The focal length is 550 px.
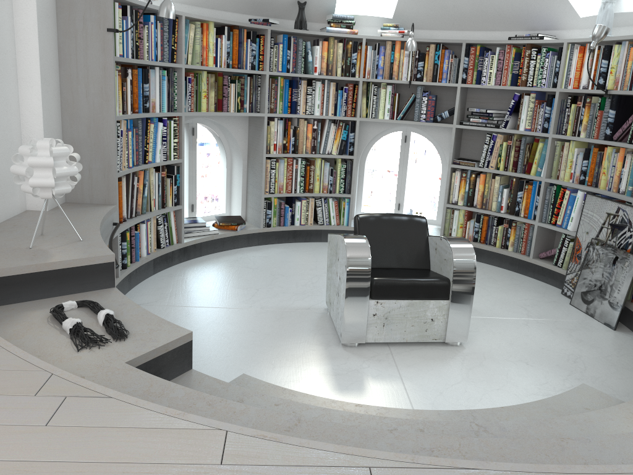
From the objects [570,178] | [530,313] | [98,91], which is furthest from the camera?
[570,178]

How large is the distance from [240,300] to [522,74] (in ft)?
10.2

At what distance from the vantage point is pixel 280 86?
519 cm

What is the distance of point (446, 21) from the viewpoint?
17.4ft

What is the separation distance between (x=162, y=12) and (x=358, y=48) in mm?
2315

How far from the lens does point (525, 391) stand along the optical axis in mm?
2999

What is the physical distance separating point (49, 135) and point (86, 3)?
2.80 feet

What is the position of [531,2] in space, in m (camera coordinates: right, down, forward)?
(1.85, -1.87, 4.70)

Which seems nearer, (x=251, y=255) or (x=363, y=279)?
(x=363, y=279)

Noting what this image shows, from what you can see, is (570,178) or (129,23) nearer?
(129,23)

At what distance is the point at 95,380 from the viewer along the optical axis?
1886 mm

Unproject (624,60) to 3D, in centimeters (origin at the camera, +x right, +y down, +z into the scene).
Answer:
(230, -119, 409)

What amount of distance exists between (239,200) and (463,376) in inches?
124

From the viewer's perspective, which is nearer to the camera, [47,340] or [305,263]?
[47,340]

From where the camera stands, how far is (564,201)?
15.2 ft

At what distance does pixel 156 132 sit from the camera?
422 cm

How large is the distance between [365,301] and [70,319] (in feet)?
5.54

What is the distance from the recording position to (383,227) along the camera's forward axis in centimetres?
379

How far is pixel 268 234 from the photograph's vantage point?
17.8ft

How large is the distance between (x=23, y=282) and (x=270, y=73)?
3177mm

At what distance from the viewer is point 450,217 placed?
546cm

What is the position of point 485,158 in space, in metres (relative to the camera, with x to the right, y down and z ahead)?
(1.59, -0.59, 5.17)

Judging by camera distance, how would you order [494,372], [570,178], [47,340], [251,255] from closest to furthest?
[47,340] < [494,372] < [570,178] < [251,255]
